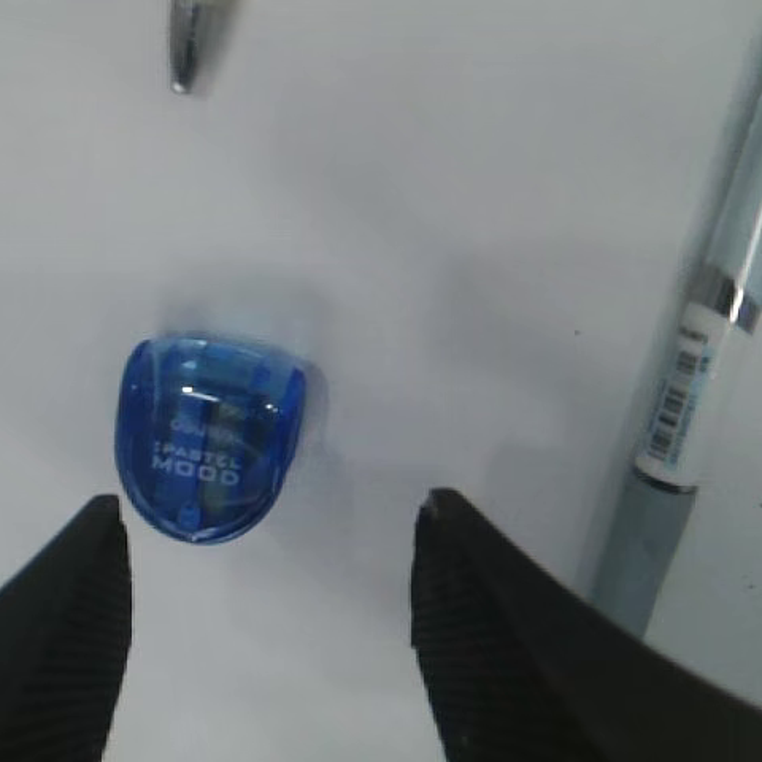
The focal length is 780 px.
Q: The blue pencil sharpener, left of the hand or right of it?
A: Left.
Q: What advance is still needed to bring the fingertips level with the pen?
A: 2.6 centimetres.
Q: Is the pen left or right of the gripper, and by how much?
A: Right by 8.1 centimetres.
Q: Approach-axis distance from fingertips to the blue pencil sharpener, please.
A: 3.0 centimetres.
Q: How far should the fingers shift up or down, in the wrist frame, to be in line with the pen?
A: Up by 1.4 centimetres.
